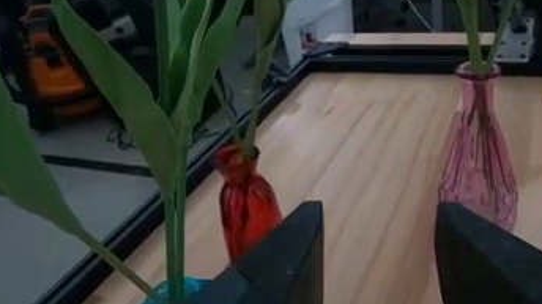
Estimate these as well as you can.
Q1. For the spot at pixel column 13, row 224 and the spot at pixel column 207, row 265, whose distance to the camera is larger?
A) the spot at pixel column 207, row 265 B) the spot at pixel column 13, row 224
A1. B

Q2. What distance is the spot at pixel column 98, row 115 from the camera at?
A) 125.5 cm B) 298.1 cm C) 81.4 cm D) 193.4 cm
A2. B

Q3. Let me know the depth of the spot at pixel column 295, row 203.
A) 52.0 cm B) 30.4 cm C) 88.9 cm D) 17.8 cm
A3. A

